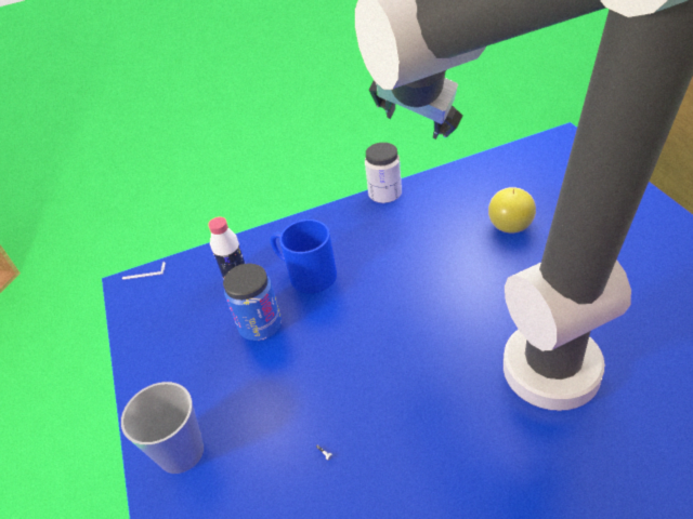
Quick one: the cup at (160,421) nearer the lens than the bottle at (224,245)? Write 1 for yes and 0 for no.
1
depth check: the surface at (689,98) vs the surface at (567,380), which is farther
The surface at (689,98).
Give the 3D distance separating the cup at (160,421) and the bottle at (224,245). A rough figure will do.
About 30 cm.
